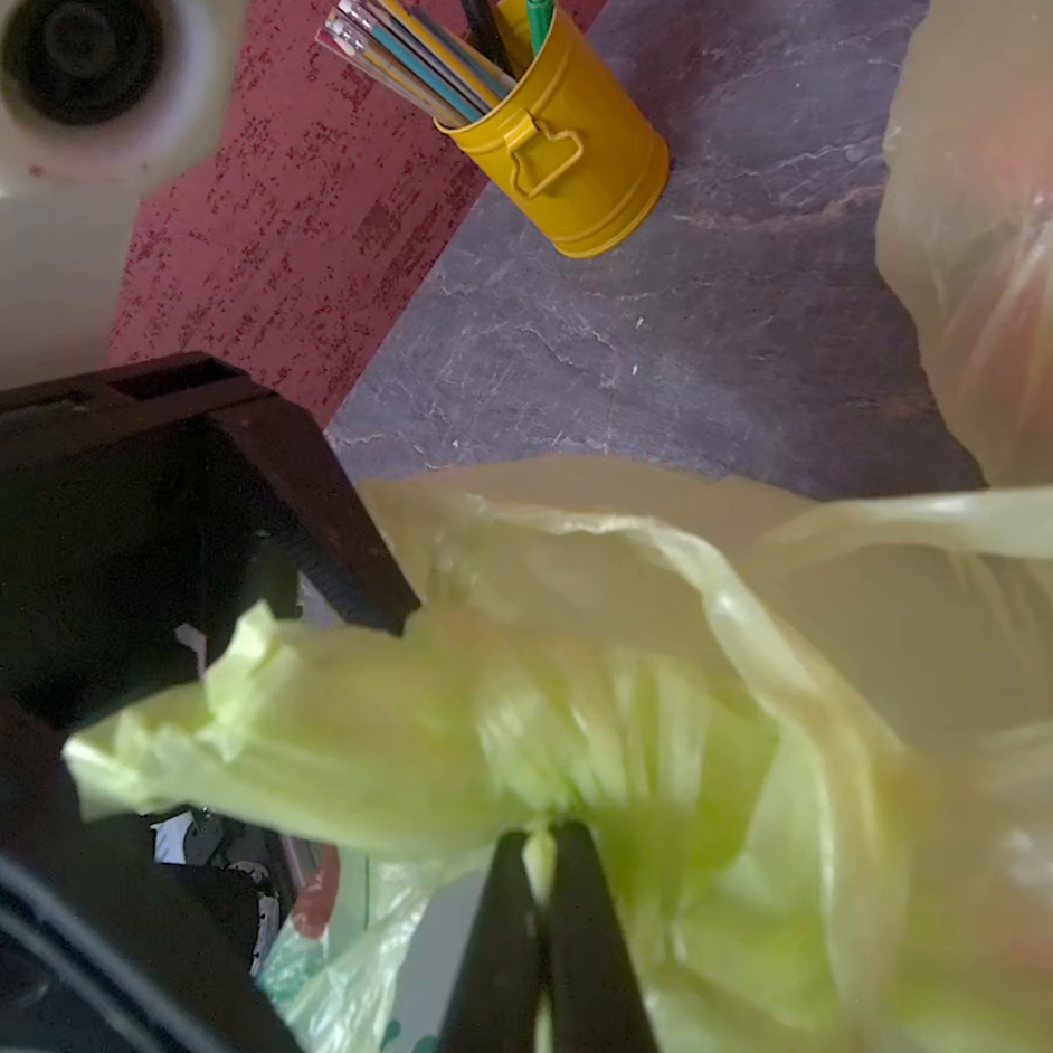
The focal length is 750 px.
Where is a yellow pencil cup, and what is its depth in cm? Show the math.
Pixel: (563, 144)
Edge pixels: (496, 183), (612, 73)
Apparent size = sqrt((612 - 496)**2 + (183 - 73)**2) = 160 px
Physical size ~ 8.5 cm
Distance from the camera = focal length * physical size / apparent size = 750 * 8.5 / 160 = 39.8 cm
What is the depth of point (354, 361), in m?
0.665
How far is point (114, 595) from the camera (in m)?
0.129
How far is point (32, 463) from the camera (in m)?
0.109
